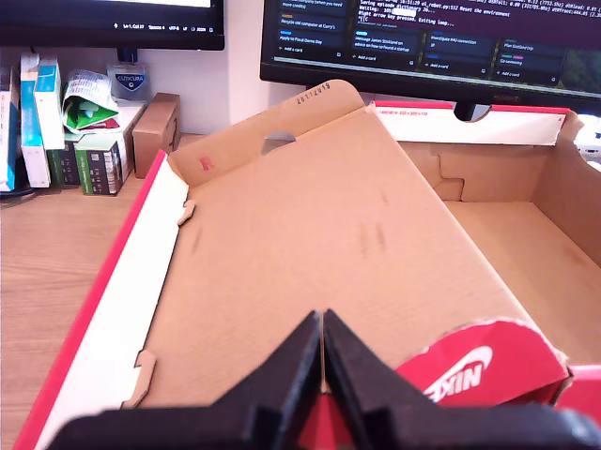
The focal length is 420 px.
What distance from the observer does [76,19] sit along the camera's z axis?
0.43m

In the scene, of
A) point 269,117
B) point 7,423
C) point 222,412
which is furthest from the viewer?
point 269,117

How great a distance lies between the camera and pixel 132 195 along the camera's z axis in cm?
44.0

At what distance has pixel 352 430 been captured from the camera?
0.08 m

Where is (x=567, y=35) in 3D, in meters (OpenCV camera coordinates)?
(0.273, -0.212, 0.453)

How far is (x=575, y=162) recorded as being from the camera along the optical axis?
44.3 cm

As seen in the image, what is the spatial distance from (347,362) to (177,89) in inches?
21.95

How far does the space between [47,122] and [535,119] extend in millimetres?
483

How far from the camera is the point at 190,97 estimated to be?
579 mm

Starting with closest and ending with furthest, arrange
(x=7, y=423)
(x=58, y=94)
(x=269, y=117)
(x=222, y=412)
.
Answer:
(x=222, y=412), (x=7, y=423), (x=269, y=117), (x=58, y=94)

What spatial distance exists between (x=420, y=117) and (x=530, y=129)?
0.12 metres

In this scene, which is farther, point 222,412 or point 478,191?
point 478,191

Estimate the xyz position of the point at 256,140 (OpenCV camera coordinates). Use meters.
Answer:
(-0.046, -0.079, 0.356)

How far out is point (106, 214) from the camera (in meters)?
0.41

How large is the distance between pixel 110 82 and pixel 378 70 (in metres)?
0.30

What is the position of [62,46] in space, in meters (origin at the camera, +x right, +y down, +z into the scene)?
(-0.254, -0.192, 0.436)

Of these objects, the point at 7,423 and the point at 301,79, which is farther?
the point at 301,79

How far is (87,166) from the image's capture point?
0.42 meters

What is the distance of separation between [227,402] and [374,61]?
45.2cm

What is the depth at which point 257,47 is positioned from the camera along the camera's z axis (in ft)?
1.80

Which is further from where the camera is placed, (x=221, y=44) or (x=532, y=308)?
(x=221, y=44)

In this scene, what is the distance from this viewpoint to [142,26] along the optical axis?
1.504 feet

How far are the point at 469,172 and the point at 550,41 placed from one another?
0.522ft
